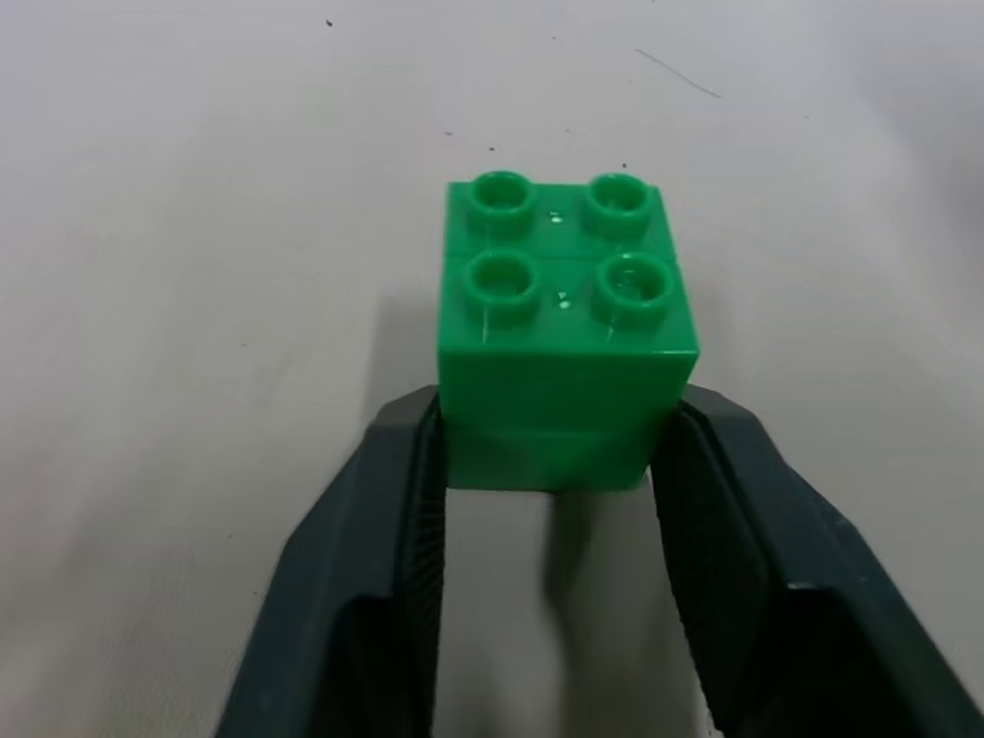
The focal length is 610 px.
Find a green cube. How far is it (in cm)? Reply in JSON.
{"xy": [569, 349], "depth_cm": 7.9}
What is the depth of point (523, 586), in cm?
8.9
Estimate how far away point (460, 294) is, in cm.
8.5
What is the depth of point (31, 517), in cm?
9.1
